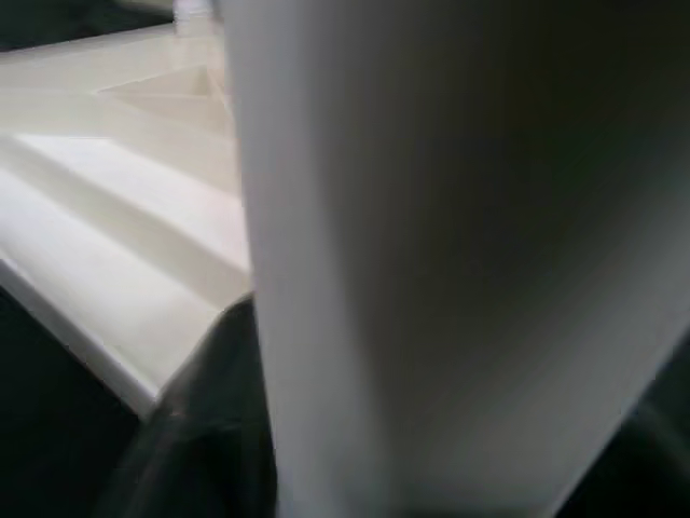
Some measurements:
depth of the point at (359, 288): 5.6 cm
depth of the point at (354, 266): 5.5 cm
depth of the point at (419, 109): 4.5 cm
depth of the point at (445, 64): 4.3 cm
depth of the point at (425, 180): 4.8 cm
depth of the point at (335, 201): 5.3 cm
